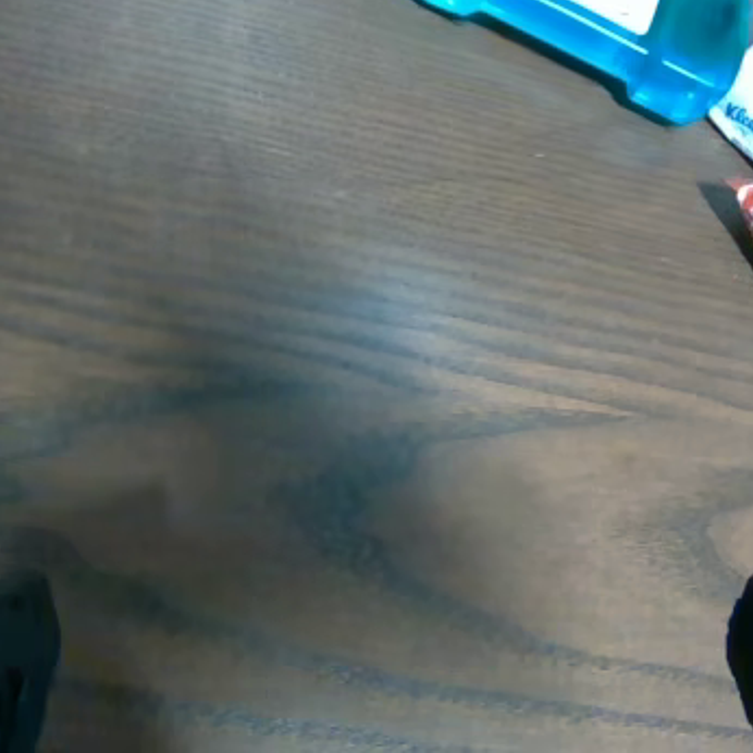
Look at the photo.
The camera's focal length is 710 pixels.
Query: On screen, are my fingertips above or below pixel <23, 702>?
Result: above
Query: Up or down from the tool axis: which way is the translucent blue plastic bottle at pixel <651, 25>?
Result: up
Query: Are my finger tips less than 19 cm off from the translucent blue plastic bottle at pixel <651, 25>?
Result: no
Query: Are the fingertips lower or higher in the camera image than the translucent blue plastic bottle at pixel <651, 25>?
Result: lower
